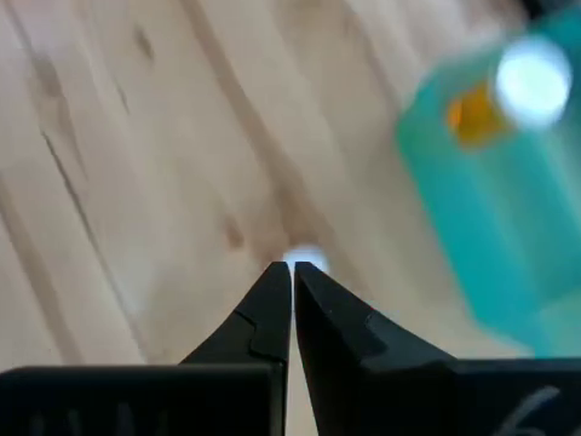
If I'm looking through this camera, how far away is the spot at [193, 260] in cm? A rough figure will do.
25 cm
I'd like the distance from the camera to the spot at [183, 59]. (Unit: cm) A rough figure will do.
26 cm
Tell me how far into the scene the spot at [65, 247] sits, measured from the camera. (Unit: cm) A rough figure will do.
23 cm
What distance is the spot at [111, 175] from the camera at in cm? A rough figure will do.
24 cm
